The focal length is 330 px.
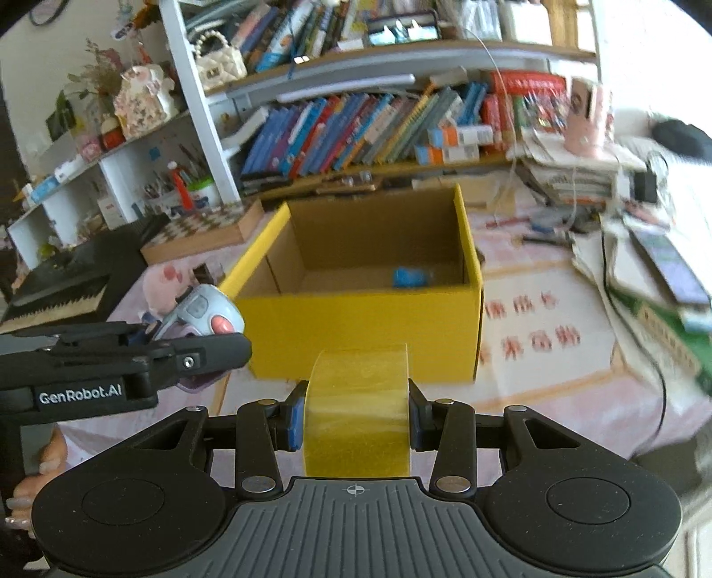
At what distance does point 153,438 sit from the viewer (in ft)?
0.225

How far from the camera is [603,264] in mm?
365

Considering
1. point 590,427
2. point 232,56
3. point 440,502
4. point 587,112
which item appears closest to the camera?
point 440,502

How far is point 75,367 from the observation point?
0.083 m

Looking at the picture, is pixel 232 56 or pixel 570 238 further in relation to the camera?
pixel 232 56

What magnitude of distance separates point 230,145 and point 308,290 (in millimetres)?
473

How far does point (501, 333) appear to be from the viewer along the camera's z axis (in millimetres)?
345

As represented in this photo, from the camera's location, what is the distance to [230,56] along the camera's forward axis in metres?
0.523

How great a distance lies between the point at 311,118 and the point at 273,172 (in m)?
0.167

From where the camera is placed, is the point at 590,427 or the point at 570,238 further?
the point at 570,238

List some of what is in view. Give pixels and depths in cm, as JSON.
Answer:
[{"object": "chessboard box", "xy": [200, 231], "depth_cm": 64.0}, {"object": "pink pig toy", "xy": [165, 287], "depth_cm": 47.1}, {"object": "yellow box", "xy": [365, 329], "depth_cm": 27.5}, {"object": "toy truck", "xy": [203, 311], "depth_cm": 16.5}]

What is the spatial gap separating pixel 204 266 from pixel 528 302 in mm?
498

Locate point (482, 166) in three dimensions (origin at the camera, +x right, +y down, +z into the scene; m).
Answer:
(0.287, -0.326, 0.681)

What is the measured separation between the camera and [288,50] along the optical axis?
586 mm

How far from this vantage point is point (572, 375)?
28.1 cm

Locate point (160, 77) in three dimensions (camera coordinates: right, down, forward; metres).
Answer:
(-0.465, -0.544, 0.540)

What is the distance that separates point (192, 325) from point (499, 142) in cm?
77.4

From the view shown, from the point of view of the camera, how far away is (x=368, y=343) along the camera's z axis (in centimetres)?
28.6
